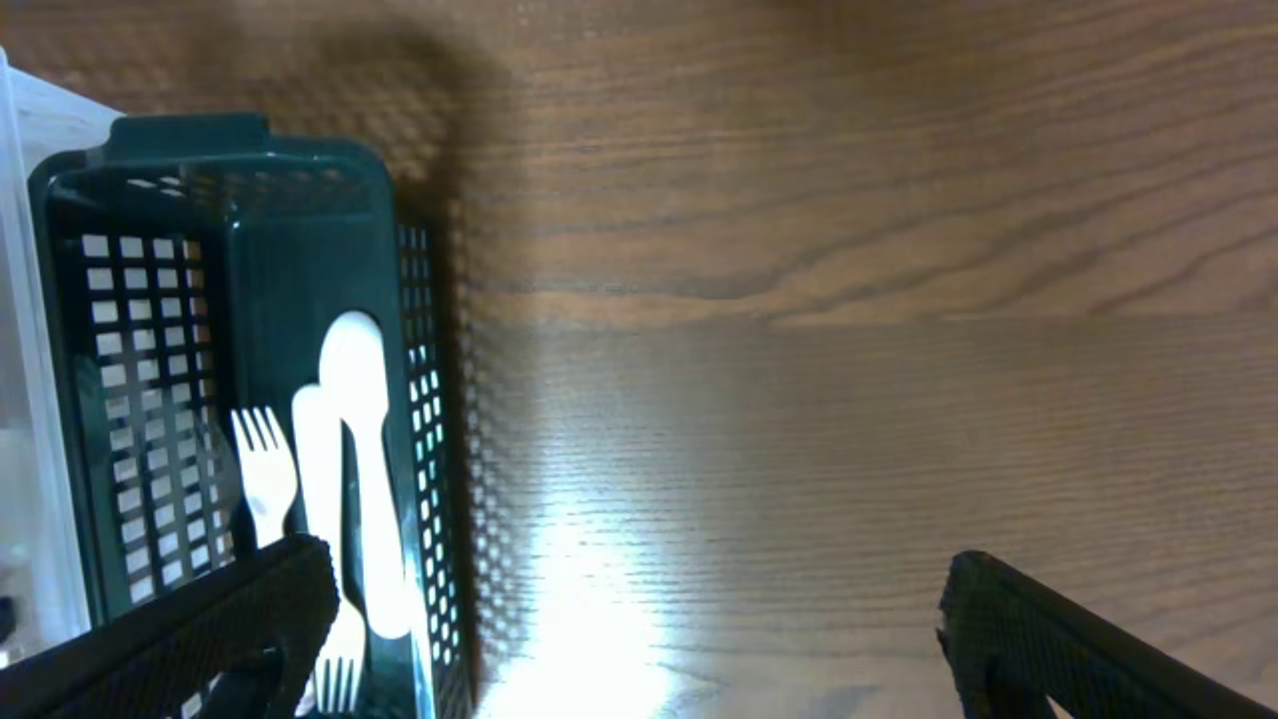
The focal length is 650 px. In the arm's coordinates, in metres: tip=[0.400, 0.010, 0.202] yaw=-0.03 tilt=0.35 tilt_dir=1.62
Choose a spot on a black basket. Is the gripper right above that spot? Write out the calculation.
Black basket: pixel (220, 232)
Spot straight below the gripper: (647, 393)
Error right in the picture ≈ -0.196 m
Error up in the picture ≈ 0.073 m
Picture right, in the arm's axes = (cos(yaw), sin(yaw)) = (cos(-0.03), sin(-0.03)) = (1.000, -0.030)
Picture up, in the arm's axes = (-sin(yaw), cos(yaw)) = (0.030, 1.000)
Move = error right × picture right + error up × picture up = -0.196 × (1.000, -0.030) + 0.073 × (0.030, 1.000) = (-0.194, 0.079) m
New position = tip + move = (0.400, 0.010) + (-0.194, 0.079) = (0.206, 0.089) m
Distance to move = √((-0.194)² + 0.079²) = 0.209 m
Lined up (within 0.02 m)? 0.209 ≥ 0.02, so no
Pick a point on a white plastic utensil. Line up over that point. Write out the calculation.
White plastic utensil: pixel (352, 356)
Spot straight below the gripper: (647, 393)
Error right in the picture ≈ -0.137 m
Error up in the picture ≈ 0.017 m
Picture right, in the arm's axes = (cos(yaw), sin(yaw)) = (cos(-0.03), sin(-0.03)) = (1.000, -0.030)
Picture up, in the arm's axes = (-sin(yaw), cos(yaw)) = (0.030, 1.000)
Move = error right × picture right + error up × picture up = -0.137 × (1.000, -0.030) + 0.017 × (0.030, 1.000) = (-0.136, 0.021) m
New position = tip + move = (0.400, 0.010) + (-0.136, 0.021) = (0.264, 0.031) m
Distance to move = √((-0.136)² + 0.021²) = 0.138 m
Lined up to begin with (within 0.02 m)? 0.138 ≥ 0.02, so no
